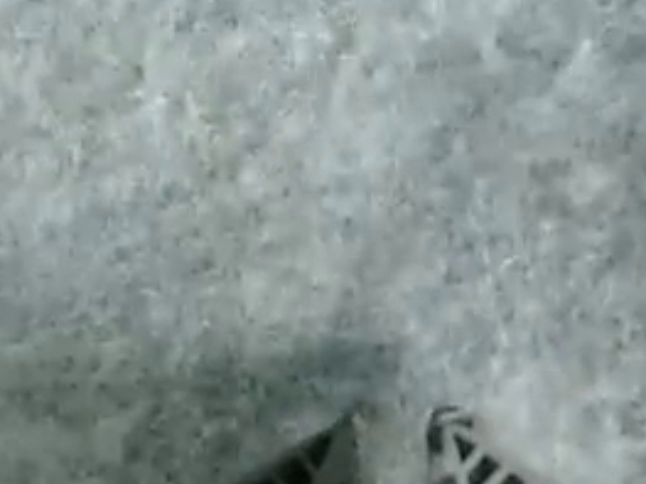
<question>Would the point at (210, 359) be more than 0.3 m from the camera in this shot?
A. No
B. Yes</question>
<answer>A. No</answer>
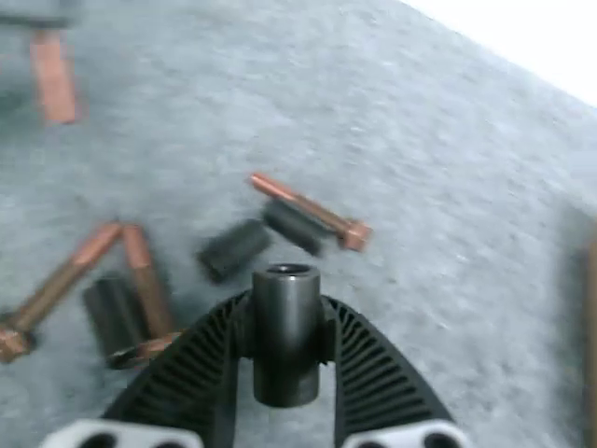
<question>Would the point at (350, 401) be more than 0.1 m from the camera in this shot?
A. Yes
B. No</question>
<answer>B. No</answer>
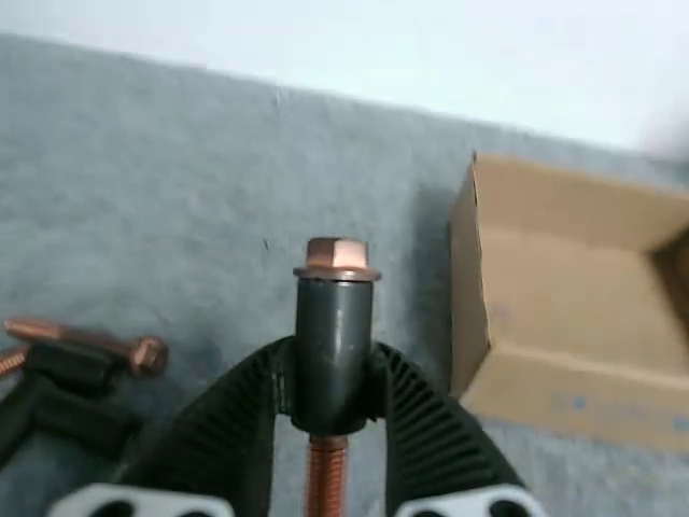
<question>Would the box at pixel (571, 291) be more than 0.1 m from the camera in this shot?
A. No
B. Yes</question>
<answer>B. Yes</answer>
